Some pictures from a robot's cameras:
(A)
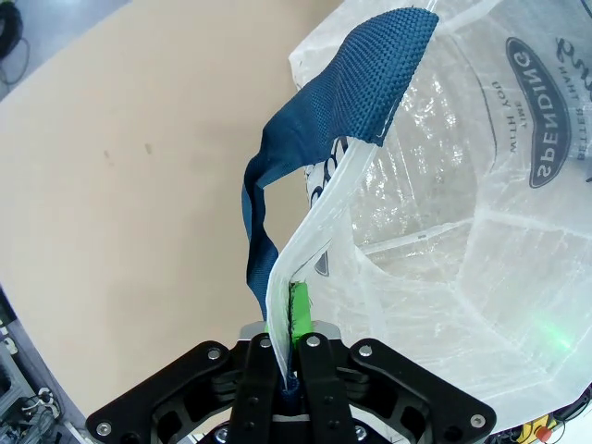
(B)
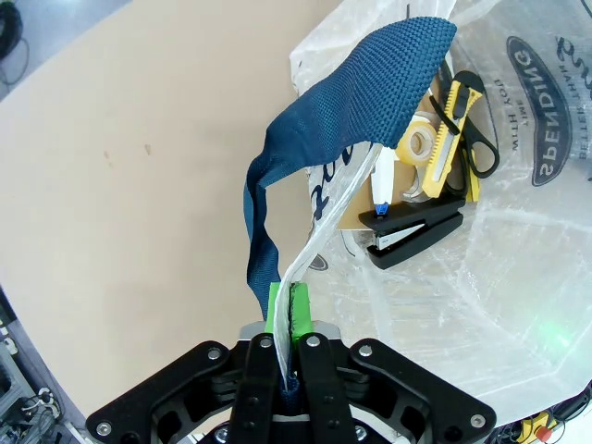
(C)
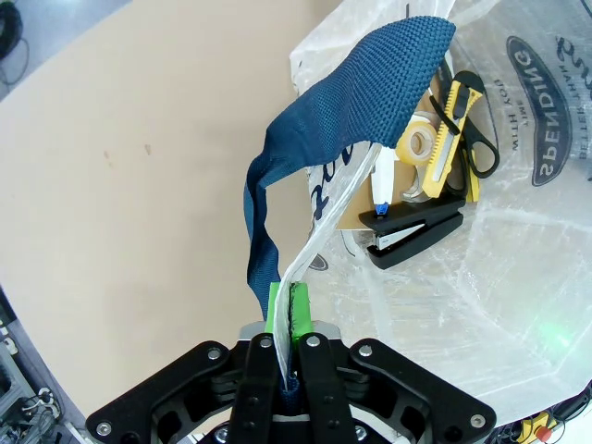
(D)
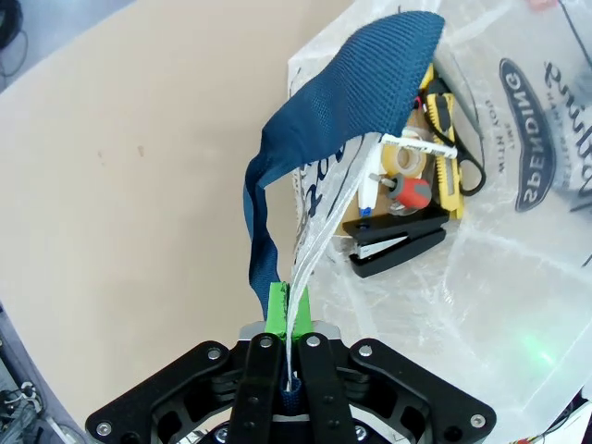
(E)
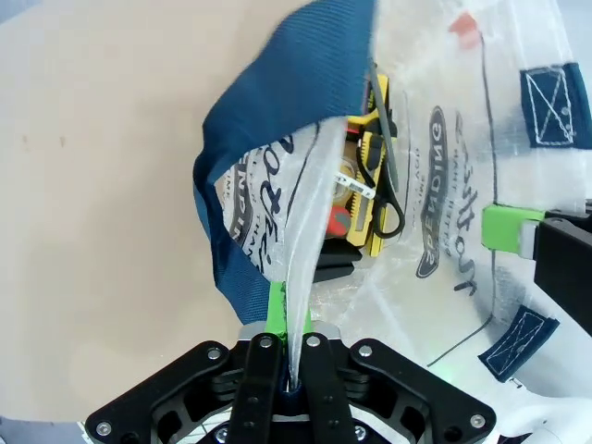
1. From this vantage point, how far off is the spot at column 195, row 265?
Approx. 38.1 centimetres.
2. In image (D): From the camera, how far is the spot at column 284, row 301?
Approx. 13.9 centimetres.
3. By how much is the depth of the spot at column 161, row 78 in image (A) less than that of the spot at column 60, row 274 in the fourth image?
5.4 centimetres.
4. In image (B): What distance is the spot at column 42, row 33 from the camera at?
Approx. 107.5 centimetres.
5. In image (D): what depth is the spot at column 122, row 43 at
Approx. 32.8 centimetres.
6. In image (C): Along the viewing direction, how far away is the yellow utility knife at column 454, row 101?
Approx. 29.3 centimetres.
